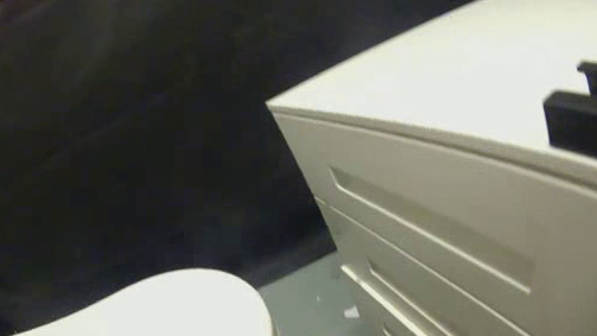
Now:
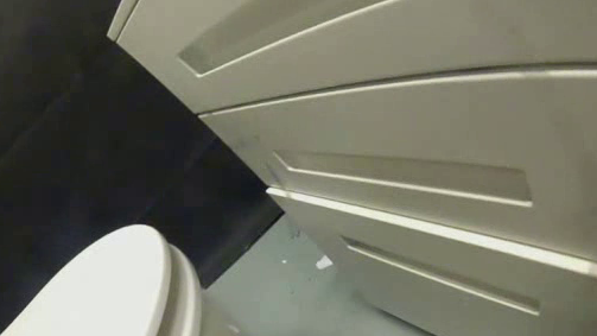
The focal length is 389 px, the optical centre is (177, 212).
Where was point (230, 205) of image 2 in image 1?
[291, 229]
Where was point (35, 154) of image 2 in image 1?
[128, 136]
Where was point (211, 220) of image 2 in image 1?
[270, 236]
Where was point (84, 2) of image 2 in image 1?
[218, 4]
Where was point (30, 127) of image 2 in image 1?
[132, 110]
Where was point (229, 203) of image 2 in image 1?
[291, 227]
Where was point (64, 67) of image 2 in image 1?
[182, 62]
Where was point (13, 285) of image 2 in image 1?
[67, 245]
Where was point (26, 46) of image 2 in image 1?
[151, 33]
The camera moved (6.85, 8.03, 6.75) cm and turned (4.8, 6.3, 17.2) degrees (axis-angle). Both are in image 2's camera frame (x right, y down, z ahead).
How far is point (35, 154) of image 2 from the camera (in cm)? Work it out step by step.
Match in image 1: (128, 136)
Lens distortion: too large to triangulate
Estimated depth ≈ 89.5 cm
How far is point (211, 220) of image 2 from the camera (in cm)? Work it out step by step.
Match in image 1: (270, 236)
Lens distortion: small
With the camera's turn undone = (270, 236) rotated by (-4.8, -6.3, -17.2) degrees = (234, 246)
Shift in y = 246 - 220 = 26 px
Pixels from centre = 246 - 212 = 34 px
Depth = (focal length × move down - pixels from centre × move ahead) / shift = (389 × 8.03 - 34 × 6.75) / 26 = (3123.67 - 229.5) / 26 = 2894.17 / 26 = 111.3 cm
